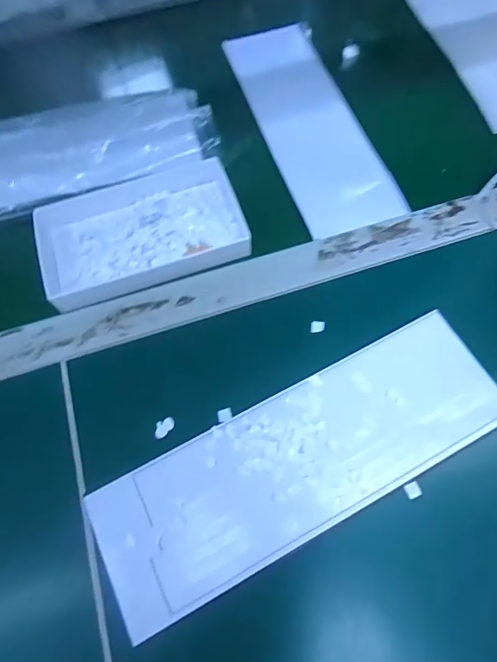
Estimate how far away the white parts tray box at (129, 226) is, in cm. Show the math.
Edge pixels: (39, 264), (238, 203)
Real size ~ 18.9 cm
Size in pixels = sqrt((238 - 39)**2 + (264 - 203)**2) = 208 px
Focal length ~ 410 px
Distance = focal length * real size / size in pixels = 410 * 18.9 / 208 = 37.3 cm
